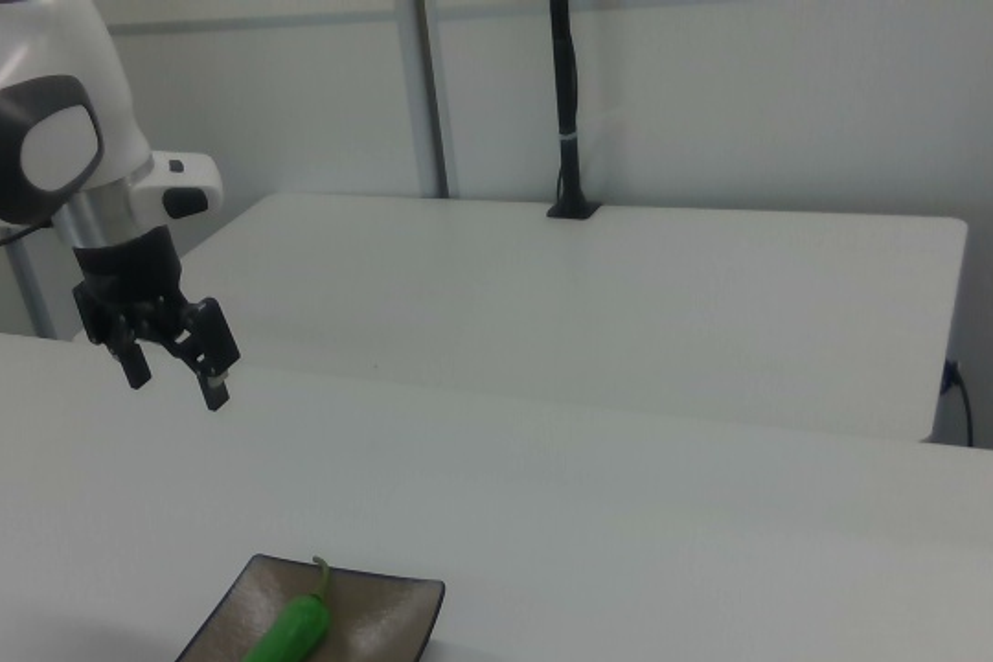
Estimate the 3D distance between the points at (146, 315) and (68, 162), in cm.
18.2
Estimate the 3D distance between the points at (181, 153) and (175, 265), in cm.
8.7
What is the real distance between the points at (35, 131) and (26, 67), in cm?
5.0
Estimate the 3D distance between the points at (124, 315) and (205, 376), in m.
0.082
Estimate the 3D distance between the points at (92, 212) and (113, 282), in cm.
6.4
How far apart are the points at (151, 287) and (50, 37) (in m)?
0.202
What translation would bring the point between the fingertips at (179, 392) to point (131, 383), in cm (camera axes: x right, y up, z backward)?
-4.5, 0.9, -1.1
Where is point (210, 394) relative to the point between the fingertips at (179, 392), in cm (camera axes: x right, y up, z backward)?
3.5, -0.3, 4.0
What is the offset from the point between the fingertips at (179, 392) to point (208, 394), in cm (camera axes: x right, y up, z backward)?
3.4, -0.3, 4.2
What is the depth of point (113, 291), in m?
0.870
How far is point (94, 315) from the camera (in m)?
0.953
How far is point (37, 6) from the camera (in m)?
0.736
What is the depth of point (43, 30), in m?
0.739
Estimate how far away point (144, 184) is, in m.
0.825
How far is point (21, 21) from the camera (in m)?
0.733
